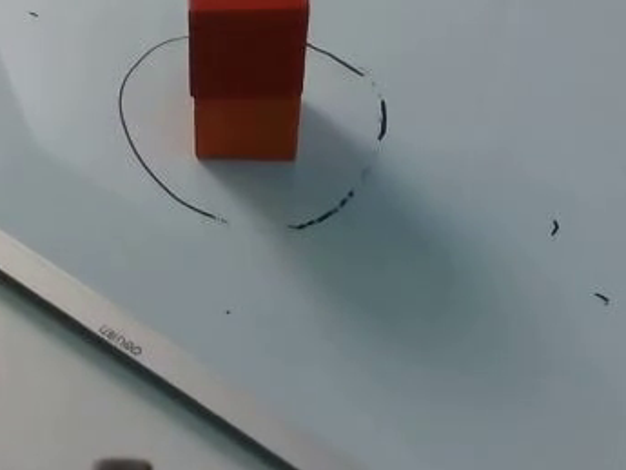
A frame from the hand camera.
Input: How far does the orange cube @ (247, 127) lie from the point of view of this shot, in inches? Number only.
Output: 20.1
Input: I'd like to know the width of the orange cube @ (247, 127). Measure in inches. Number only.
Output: 1.9
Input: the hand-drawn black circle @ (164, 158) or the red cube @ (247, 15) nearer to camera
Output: red cube
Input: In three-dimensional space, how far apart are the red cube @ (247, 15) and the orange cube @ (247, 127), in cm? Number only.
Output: 7.1
